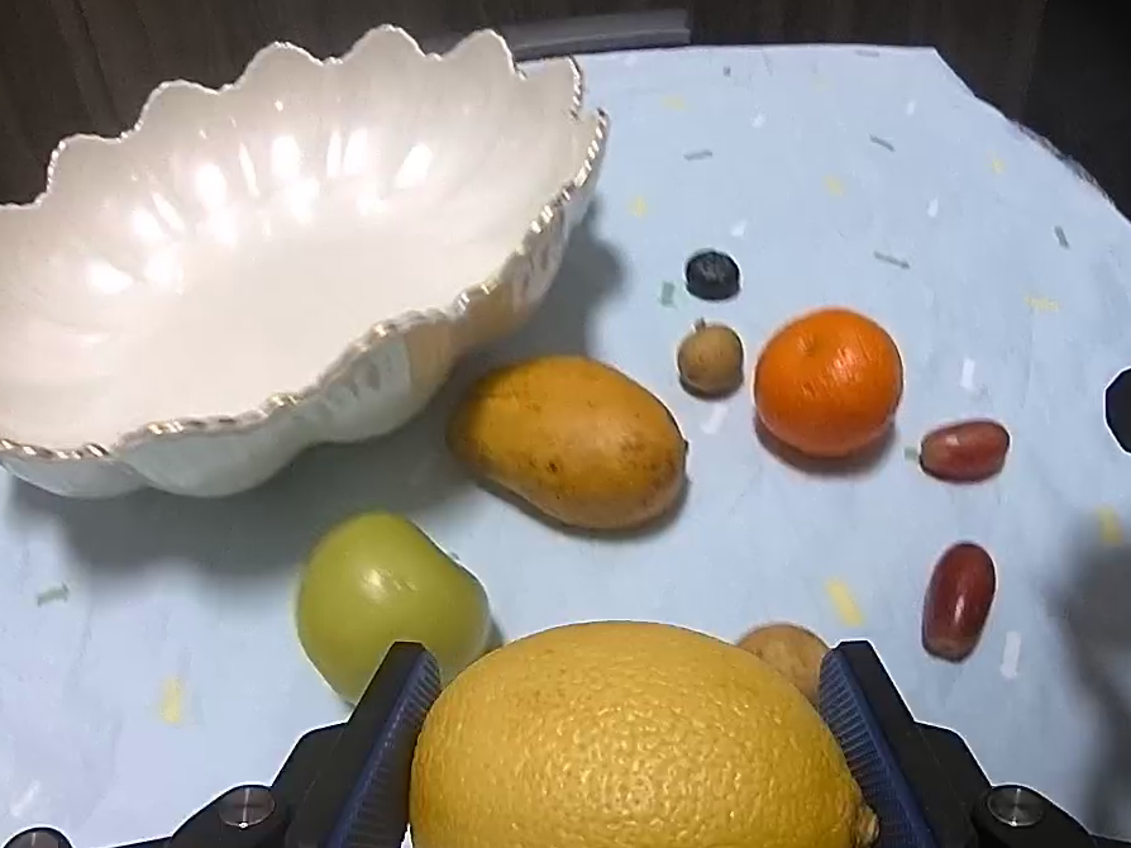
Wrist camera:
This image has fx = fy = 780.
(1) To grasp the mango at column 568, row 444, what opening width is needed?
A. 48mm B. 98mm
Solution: A
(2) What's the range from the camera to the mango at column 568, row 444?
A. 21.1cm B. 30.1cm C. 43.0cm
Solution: A
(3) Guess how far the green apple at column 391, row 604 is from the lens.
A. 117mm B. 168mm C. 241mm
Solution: B
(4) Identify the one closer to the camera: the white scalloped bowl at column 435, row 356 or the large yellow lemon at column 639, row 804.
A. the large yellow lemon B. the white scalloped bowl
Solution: A
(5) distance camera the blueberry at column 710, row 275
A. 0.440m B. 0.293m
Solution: B
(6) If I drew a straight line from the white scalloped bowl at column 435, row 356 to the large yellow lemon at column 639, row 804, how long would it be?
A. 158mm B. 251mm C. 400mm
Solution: A
